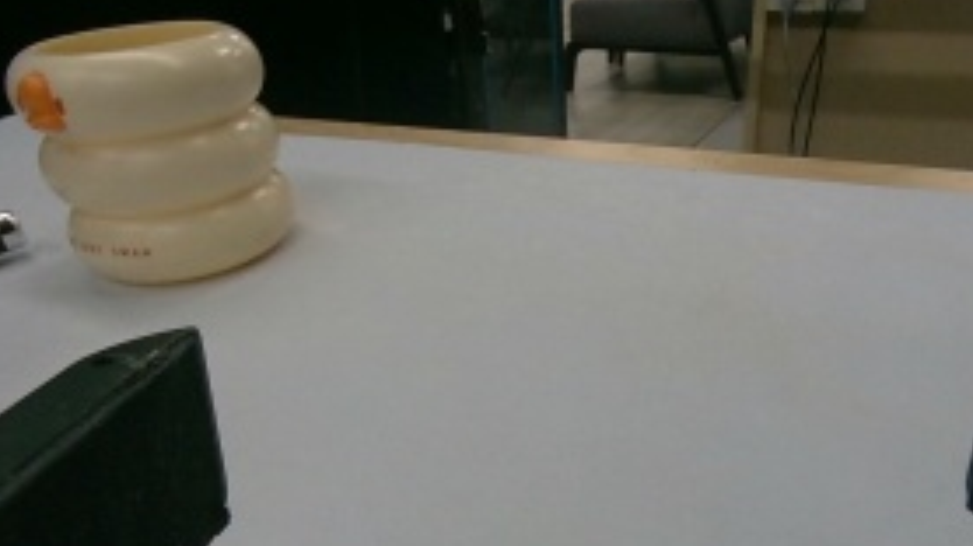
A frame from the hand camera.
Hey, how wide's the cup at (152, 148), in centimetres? 9.8 cm
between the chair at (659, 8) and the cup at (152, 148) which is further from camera the chair
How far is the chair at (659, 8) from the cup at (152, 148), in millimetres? 3242 mm
